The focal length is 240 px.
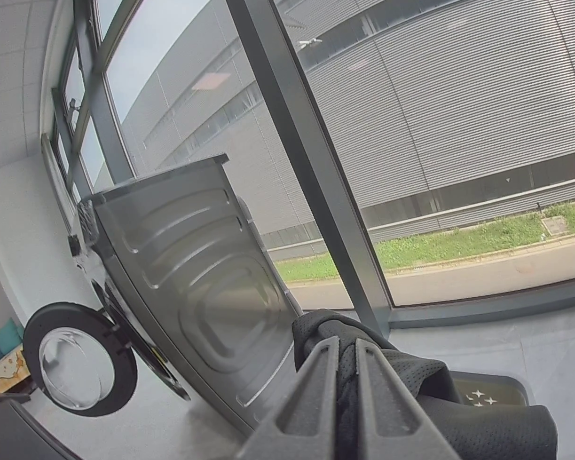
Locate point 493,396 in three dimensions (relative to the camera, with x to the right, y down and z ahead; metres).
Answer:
(0.300, 0.272, 0.250)

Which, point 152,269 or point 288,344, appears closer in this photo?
point 152,269

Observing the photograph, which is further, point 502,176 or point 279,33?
point 279,33

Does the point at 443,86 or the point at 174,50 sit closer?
the point at 443,86

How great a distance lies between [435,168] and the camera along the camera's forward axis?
24.26 inches

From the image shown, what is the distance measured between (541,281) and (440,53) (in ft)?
2.663

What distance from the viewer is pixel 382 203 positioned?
2.502 feet

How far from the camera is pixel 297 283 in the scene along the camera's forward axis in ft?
3.817

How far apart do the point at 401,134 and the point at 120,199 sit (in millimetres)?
730

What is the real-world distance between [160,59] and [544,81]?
160.9 cm

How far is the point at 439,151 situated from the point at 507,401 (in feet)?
2.056

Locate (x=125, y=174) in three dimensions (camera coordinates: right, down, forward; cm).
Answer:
(-118.1, -37.5, 162.6)

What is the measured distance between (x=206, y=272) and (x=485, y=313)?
87.6cm

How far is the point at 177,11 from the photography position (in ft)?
2.901

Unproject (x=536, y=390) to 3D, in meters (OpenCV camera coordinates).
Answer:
(0.605, 0.442, 0.356)

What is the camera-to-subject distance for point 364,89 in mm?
628

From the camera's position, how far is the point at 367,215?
2.662 ft

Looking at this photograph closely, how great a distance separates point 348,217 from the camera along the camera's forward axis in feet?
2.557

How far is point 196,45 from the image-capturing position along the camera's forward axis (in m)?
0.892

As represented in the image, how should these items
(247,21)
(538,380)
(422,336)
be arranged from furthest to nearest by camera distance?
(422,336)
(247,21)
(538,380)

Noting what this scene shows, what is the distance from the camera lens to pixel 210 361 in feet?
1.773

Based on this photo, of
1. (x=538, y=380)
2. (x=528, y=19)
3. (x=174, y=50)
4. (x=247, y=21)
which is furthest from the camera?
(x=174, y=50)

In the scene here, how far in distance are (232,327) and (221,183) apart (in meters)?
0.378
